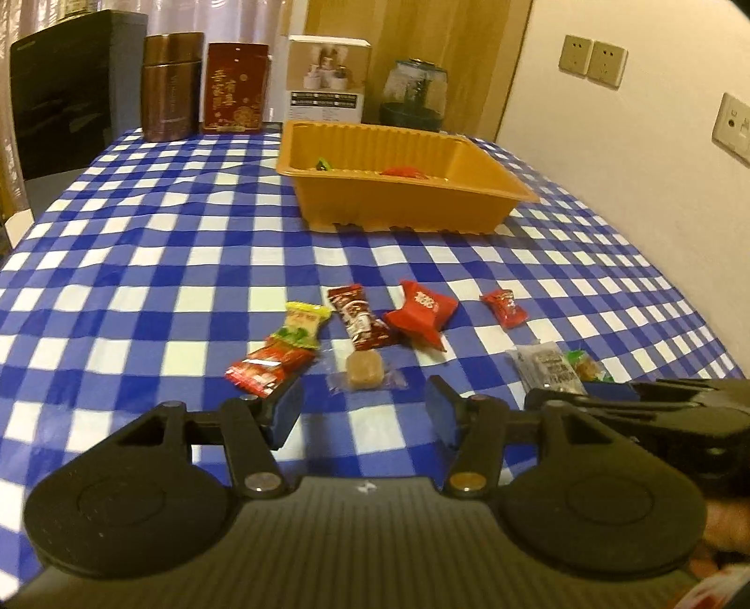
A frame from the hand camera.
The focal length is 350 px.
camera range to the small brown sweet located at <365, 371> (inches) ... 7.9
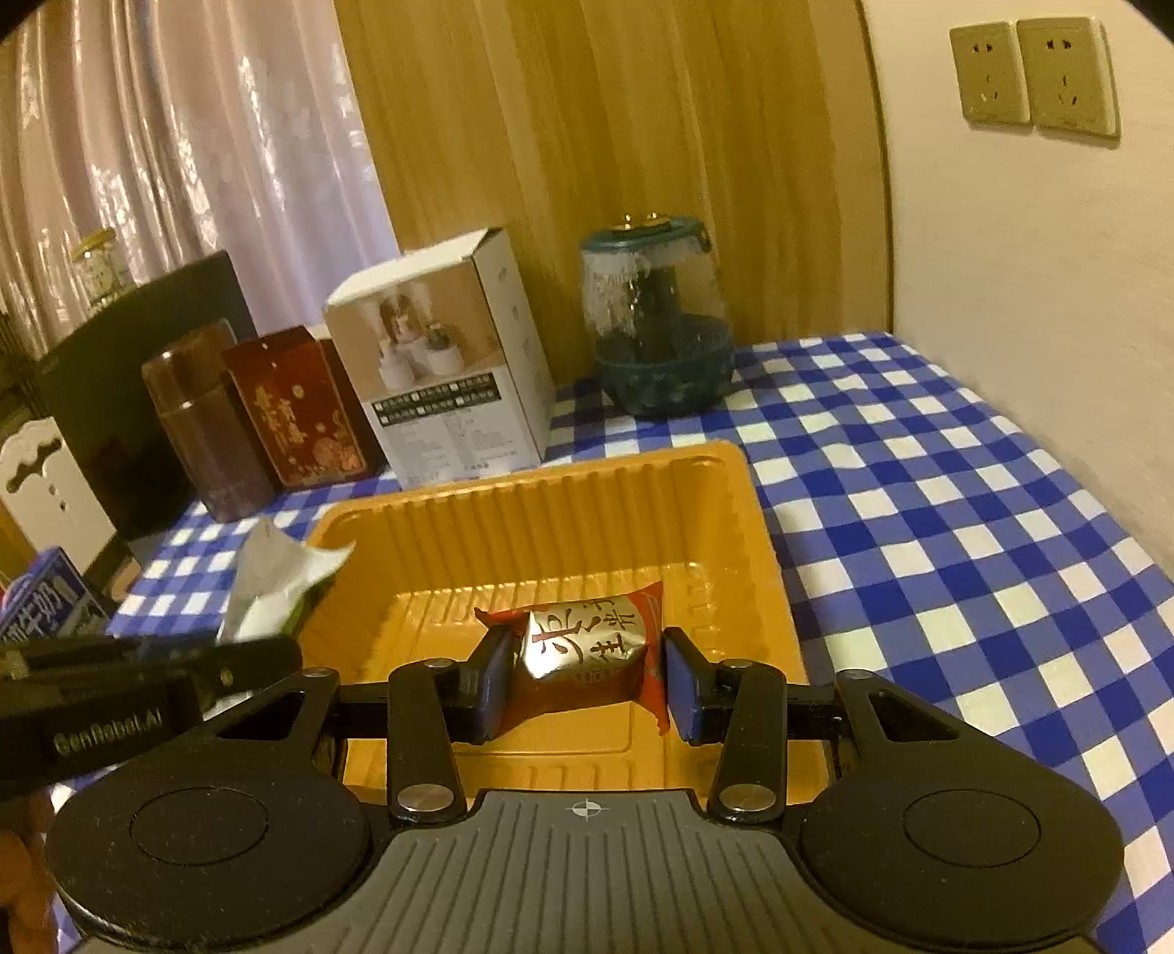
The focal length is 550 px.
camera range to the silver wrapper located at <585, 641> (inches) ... 5.2
